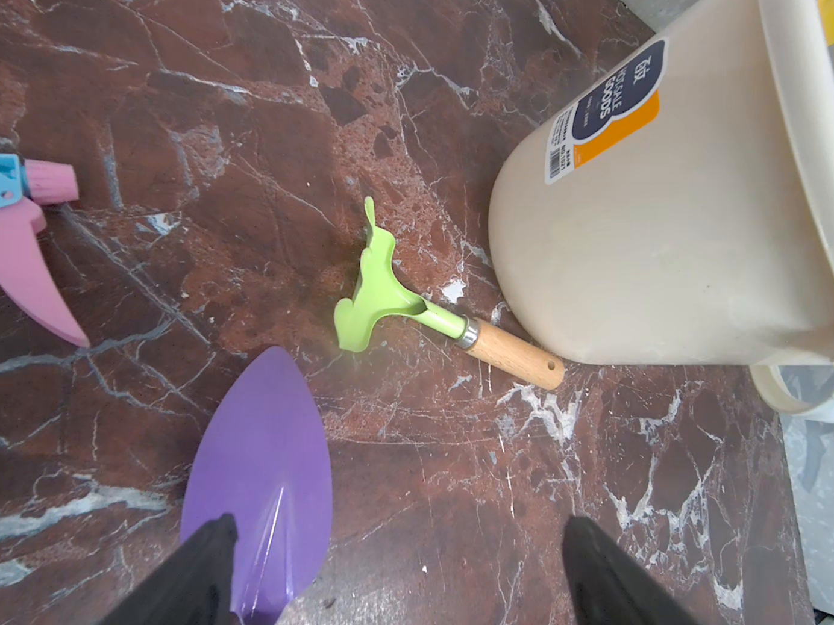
Of left or right, which half of the picture lacks the purple trowel?
A. left
B. right
B
For someone behind the camera facing the same way, is the purple trowel on their right-hand side?
A. yes
B. no
B
Which side edge of the image, left or right, would the bucket at (686, 235) reach first if pushed sideways along the shortest route out?
A. left
B. right
B
